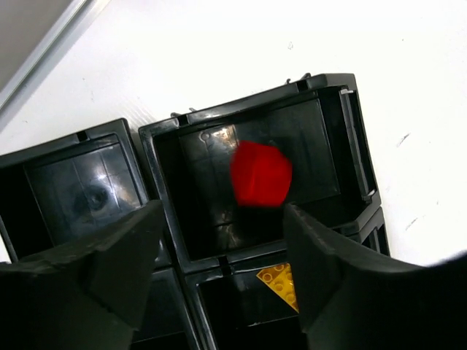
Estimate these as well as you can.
camera-to-yellow lego distance: 28.2 centimeters
the yellow lego lateral displacement from the gripper axis: 4.8 centimeters to the right
